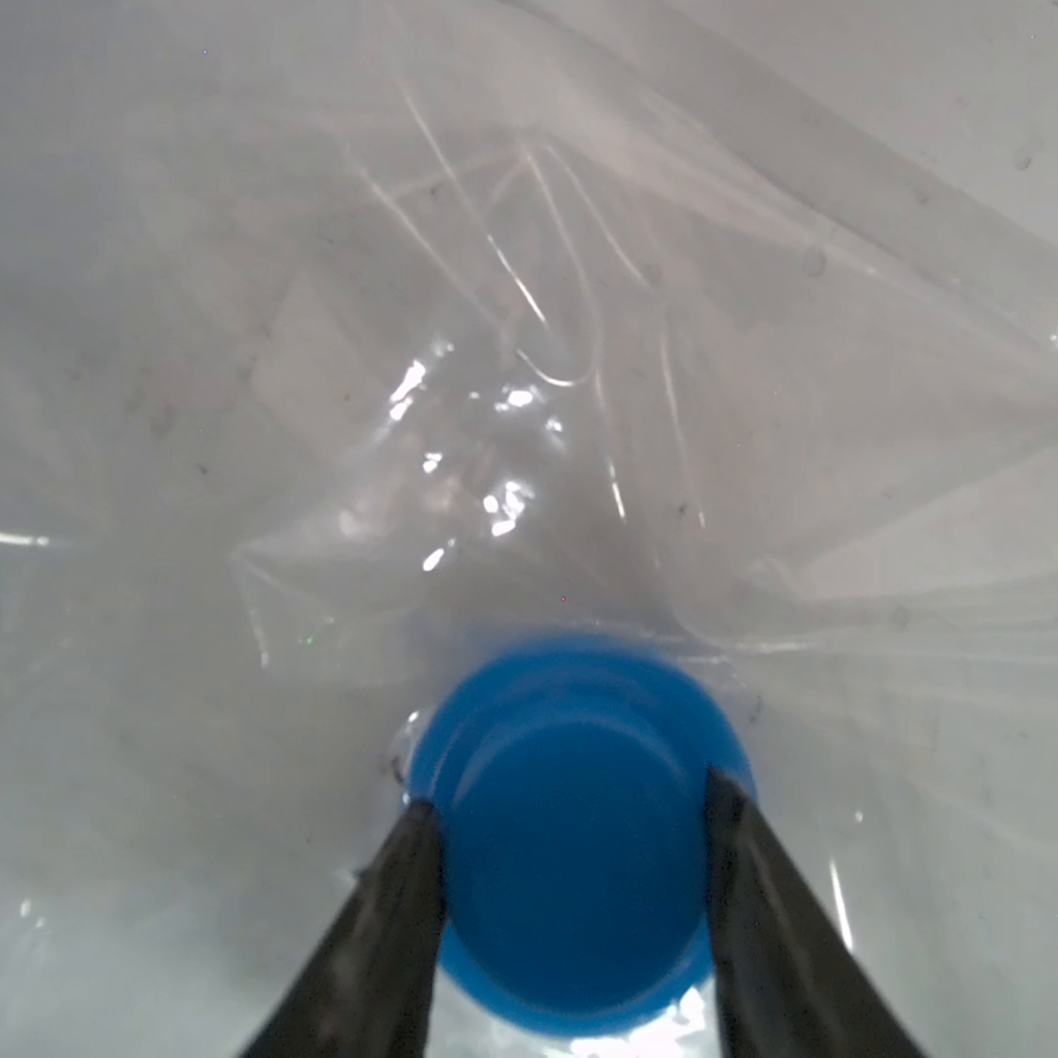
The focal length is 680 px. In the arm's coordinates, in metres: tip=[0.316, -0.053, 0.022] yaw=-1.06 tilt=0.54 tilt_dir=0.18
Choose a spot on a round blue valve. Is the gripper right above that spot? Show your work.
Round blue valve: at (572, 873)
Spot straight below the gripper: (572, 823)
Gap right in the picture ≈ -0.002 m
Gap up in the picture ≈ -0.001 m
Picture right, in the arm's axes = (cos(yaw), sin(yaw)) = (cos(-1.06), sin(-1.06)) = (0.489, -0.872)
Picture up, in the arm's axes = (-sin(yaw), cos(yaw)) = (0.872, 0.489)
Move = gap right × picture right + gap up × picture up = -0.002 × (0.489, -0.872) + (-0.001) × (0.872, 0.489) = (-0.002, 0.001) m
Goal = tip + move = (0.316, -0.053) + (-0.002, 0.001) = (0.314, -0.052) m
Distance to move = √((-0.002)² + 0.001²) = 0.002 m
Lined up (within 0.02 m)? 0.002 < 0.02, so yes
